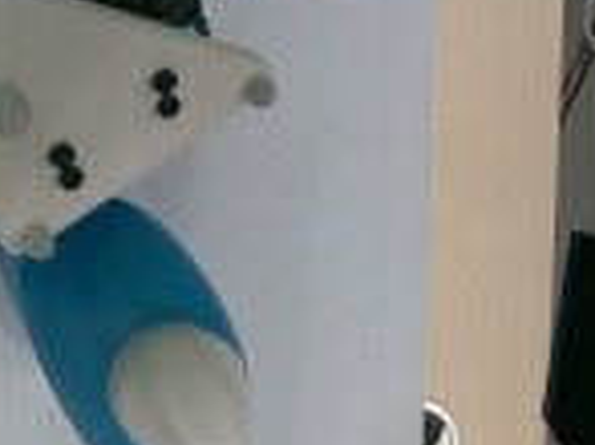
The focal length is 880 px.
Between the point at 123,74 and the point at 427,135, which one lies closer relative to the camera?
the point at 123,74

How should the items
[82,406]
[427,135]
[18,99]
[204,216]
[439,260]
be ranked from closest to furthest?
[18,99] → [82,406] → [204,216] → [427,135] → [439,260]

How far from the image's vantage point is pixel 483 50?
50.1 cm

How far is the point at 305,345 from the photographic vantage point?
441 millimetres

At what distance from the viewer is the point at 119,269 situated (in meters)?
0.235

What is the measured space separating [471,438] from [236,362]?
1.080 feet

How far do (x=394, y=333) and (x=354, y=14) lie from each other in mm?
160

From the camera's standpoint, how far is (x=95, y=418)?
0.722 ft

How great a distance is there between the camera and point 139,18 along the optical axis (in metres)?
0.139

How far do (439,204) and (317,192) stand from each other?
88 mm

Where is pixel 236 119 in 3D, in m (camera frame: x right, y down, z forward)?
(-0.029, -0.048, 0.415)

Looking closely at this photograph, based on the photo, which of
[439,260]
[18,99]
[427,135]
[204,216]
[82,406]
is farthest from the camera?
[439,260]

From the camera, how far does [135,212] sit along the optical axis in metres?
0.259

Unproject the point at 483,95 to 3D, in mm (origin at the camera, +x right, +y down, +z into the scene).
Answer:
(96, -69, 503)

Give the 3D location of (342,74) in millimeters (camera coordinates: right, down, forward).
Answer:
(19, -71, 439)

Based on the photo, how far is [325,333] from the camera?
17.54 inches

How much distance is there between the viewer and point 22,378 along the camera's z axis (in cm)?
37.9

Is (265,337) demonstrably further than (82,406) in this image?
Yes

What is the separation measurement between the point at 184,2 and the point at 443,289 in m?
0.360

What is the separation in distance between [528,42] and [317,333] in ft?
0.660

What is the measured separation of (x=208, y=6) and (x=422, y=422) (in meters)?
0.252

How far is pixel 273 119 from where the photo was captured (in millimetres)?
424

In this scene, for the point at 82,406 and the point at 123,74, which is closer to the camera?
the point at 123,74
